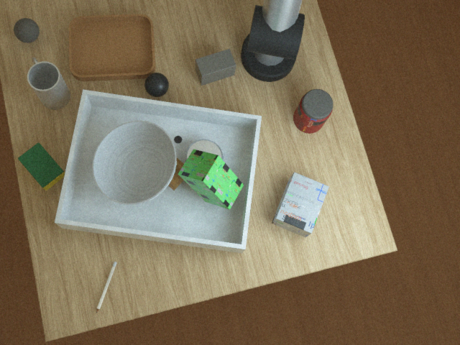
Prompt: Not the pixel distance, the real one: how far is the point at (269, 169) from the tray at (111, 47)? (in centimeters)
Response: 48

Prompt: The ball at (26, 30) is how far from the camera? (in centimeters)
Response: 129

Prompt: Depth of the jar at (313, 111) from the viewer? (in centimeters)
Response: 123

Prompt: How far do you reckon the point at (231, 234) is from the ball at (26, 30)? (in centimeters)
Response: 66

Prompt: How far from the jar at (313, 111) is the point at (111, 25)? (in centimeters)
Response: 53

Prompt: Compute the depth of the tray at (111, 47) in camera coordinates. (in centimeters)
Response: 135

